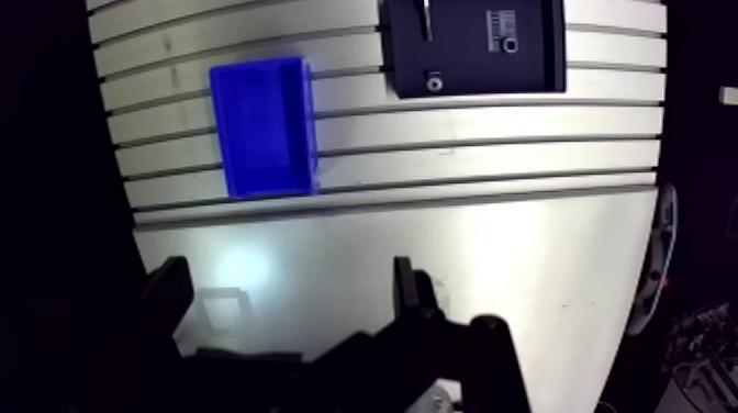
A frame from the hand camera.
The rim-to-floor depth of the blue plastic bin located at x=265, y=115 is 0.072 meters.
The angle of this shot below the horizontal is 68°.
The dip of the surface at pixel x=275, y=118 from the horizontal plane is 2°.
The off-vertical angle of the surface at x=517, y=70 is 88°.
